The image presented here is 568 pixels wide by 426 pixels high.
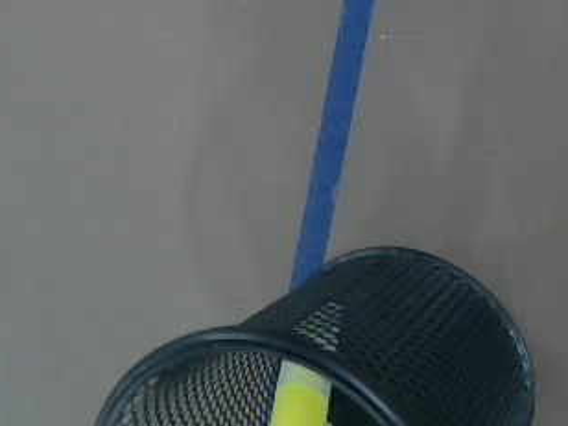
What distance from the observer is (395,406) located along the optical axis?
0.176m

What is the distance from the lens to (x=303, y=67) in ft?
0.869

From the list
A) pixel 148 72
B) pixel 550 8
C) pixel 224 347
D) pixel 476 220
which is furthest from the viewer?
pixel 148 72

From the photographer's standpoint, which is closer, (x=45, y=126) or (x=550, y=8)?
(x=550, y=8)

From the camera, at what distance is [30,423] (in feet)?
1.117

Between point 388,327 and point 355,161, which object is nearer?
point 388,327

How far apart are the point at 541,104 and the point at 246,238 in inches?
4.15

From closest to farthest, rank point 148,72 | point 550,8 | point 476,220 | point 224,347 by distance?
point 224,347 → point 550,8 → point 476,220 → point 148,72

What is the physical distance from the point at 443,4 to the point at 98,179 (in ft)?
0.453

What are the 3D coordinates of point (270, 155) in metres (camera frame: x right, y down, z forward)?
(-0.004, -0.019, 0.276)

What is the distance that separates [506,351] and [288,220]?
0.259 ft

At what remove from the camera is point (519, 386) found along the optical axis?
242mm

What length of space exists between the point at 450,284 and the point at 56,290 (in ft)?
0.506

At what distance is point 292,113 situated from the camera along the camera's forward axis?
26.9 cm

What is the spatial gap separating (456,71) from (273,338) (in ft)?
0.349

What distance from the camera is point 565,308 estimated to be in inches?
9.61

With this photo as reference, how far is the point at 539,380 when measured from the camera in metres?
0.251

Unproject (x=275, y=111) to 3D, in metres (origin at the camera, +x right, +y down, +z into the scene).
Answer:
(-0.003, -0.033, 0.272)

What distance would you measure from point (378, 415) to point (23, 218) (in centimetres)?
19.7

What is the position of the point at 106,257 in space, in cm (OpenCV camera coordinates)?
(-6.4, 1.6, 31.1)

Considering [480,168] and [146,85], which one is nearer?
[480,168]

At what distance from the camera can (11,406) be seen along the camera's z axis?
1.127 feet

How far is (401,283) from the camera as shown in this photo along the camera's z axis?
0.235m
